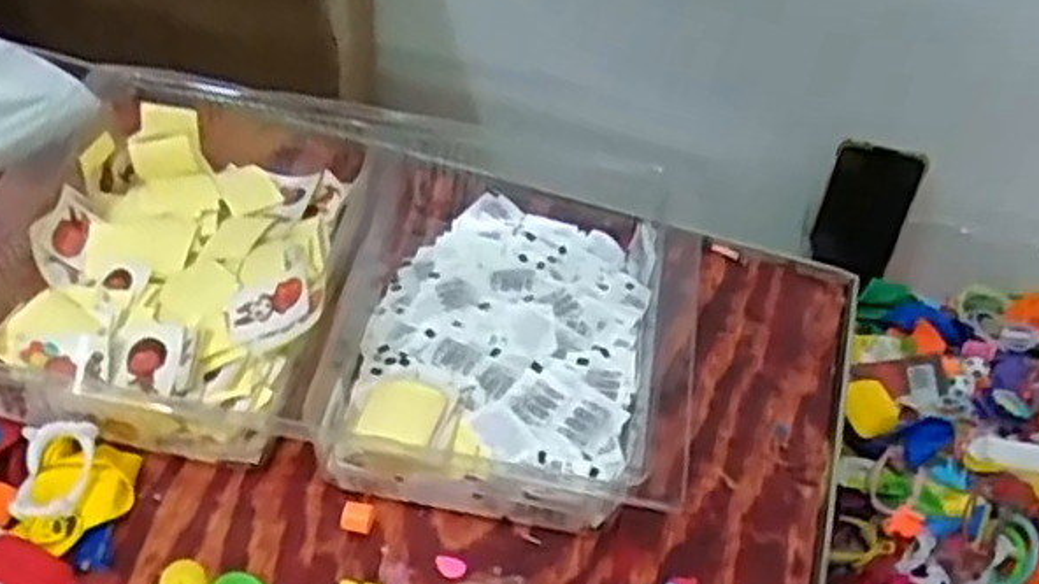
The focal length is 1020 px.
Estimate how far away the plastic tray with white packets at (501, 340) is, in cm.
49.7
